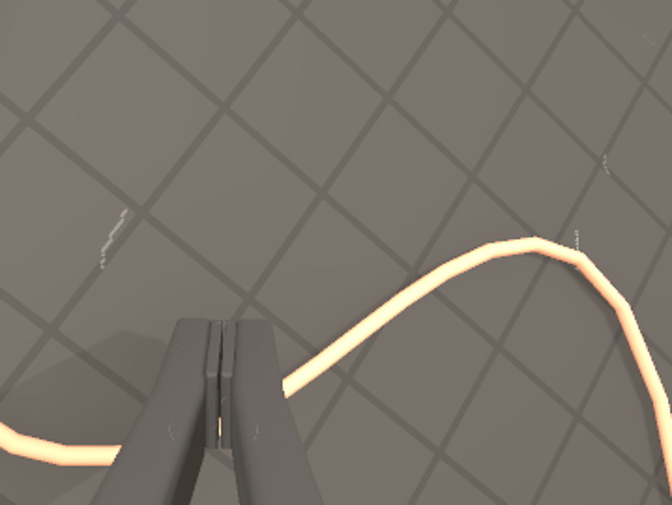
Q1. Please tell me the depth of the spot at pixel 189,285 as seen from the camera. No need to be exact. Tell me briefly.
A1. The camera is separated from the spot at pixel 189,285 by 17cm.

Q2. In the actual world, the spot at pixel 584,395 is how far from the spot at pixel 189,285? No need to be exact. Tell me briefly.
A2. Going straight from the spot at pixel 584,395 to the spot at pixel 189,285 covers 12cm.

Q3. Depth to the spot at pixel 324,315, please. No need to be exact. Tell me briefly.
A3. From the viewpoint of this photo, the spot at pixel 324,315 is 19cm away.

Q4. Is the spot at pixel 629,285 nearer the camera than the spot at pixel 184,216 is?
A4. No.

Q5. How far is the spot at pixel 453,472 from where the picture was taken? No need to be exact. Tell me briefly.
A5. The spot at pixel 453,472 appears at a camera distance of 20cm.

